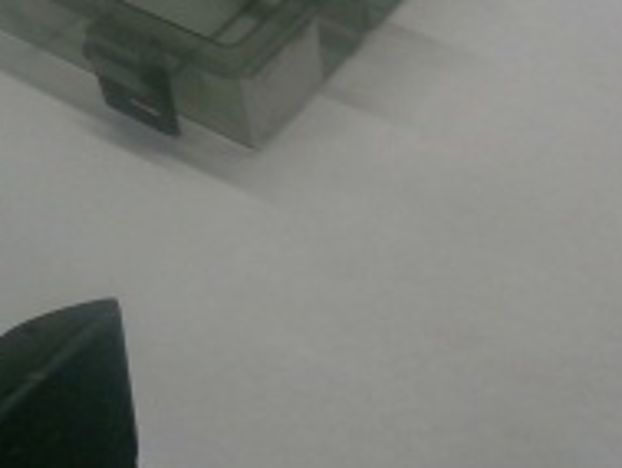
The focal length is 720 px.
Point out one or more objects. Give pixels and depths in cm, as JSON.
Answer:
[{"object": "box", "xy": [278, 84], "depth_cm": 21.6}]

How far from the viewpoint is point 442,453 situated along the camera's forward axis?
0.166 metres

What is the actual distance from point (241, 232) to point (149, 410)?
0.057 metres

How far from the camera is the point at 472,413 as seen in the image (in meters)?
0.171

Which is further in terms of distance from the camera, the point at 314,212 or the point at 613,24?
the point at 613,24

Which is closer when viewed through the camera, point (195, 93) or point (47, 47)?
point (195, 93)

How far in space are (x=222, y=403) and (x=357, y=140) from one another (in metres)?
0.094

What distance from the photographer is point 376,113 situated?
0.771 feet

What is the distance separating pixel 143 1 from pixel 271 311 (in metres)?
0.103

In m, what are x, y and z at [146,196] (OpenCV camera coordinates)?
(-0.048, -0.011, 0.223)

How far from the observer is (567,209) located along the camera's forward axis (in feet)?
0.673

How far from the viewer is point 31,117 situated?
24.8 centimetres

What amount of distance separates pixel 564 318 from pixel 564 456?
0.039 metres

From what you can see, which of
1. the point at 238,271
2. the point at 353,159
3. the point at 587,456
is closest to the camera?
the point at 587,456

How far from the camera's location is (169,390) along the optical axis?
0.603 ft

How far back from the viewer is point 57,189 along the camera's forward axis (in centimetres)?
22.9

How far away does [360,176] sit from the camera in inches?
8.66

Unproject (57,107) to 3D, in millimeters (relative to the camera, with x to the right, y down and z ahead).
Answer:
(-81, -41, 250)
